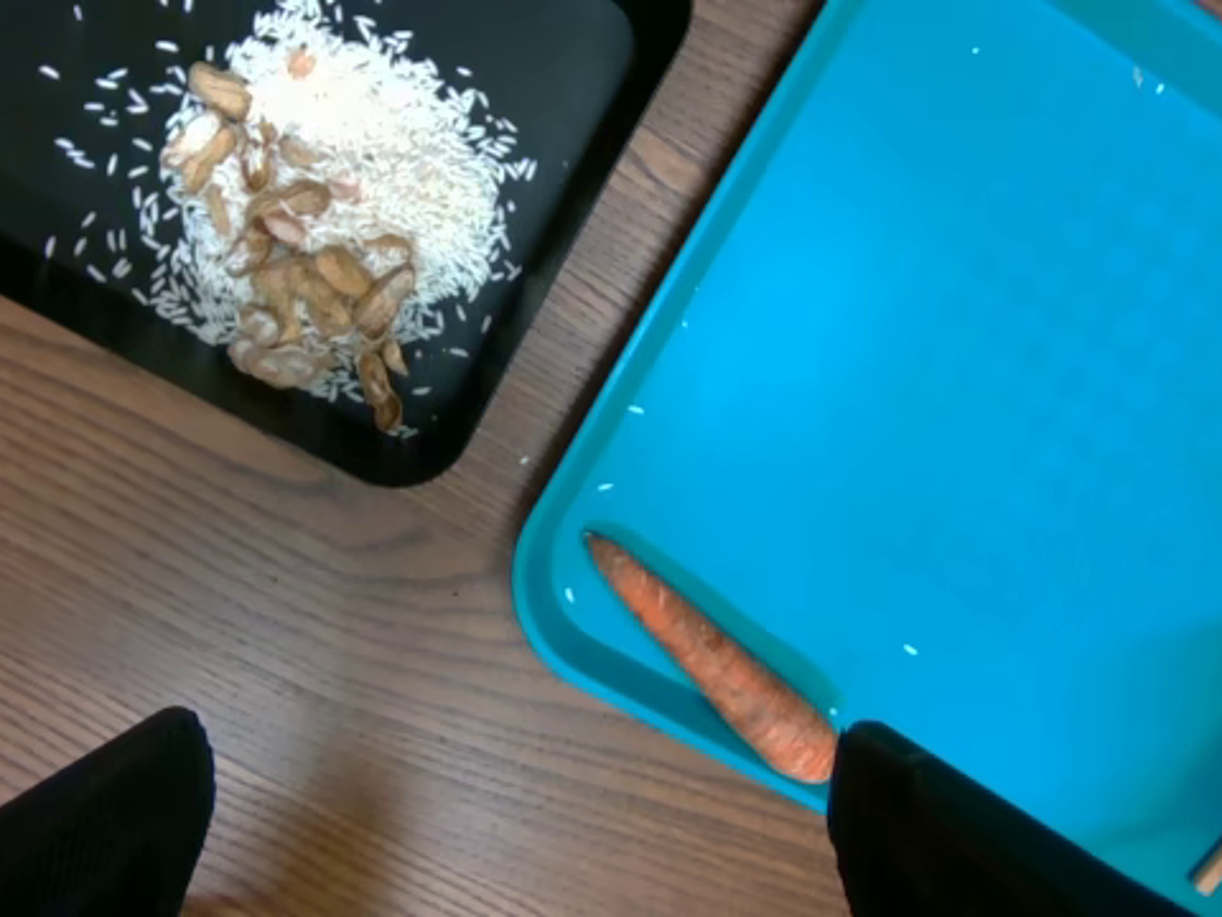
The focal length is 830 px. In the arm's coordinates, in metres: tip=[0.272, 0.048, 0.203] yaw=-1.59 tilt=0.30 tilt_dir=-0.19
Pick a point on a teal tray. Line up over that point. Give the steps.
Teal tray: at (955, 441)
Where the gripper would land: (492, 458)
Offset right in the picture ≈ 0.171 m
Offset up in the picture ≈ 0.007 m
Picture right, in the arm's axes = (cos(yaw), sin(yaw)) = (cos(-1.59), sin(-1.59)) = (-0.019, -1.000)
Picture up, in the arm's axes = (-sin(yaw), cos(yaw)) = (1.000, -0.019)
Move = offset right · picture right + offset up · picture up = 0.171 · (-0.019, -1.000) + 0.007 · (1.000, -0.019) = (0.004, -0.171) m
Goal = tip + move = (0.272, 0.048) + (0.004, -0.171) = (0.276, -0.123) m
Length of the move = √(0.004² + (-0.171)²) = 0.171 m
Lined up before moving (within 0.02 m)? 0.171 ≥ 0.02, so no
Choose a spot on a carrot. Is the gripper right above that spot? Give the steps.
Carrot: at (780, 724)
Where the gripper would land: (492, 458)
Offset right in the picture ≈ 0.103 m
Offset up in the picture ≈ -0.092 m
Picture right, in the arm's axes = (cos(yaw), sin(yaw)) = (cos(-1.59), sin(-1.59)) = (-0.019, -1.000)
Picture up, in the arm's axes = (-sin(yaw), cos(yaw)) = (1.000, -0.019)
Move = offset right · picture right + offset up · picture up = 0.103 · (-0.019, -1.000) + (-0.092) · (1.000, -0.019) = (-0.094, -0.101) m
Goal = tip + move = (0.272, 0.048) + (-0.094, -0.101) = (0.178, -0.053) m
Length of the move = √((-0.094)² + (-0.101)²) = 0.138 m
Lined up (within 0.02 m)? 0.138 ≥ 0.02, so no
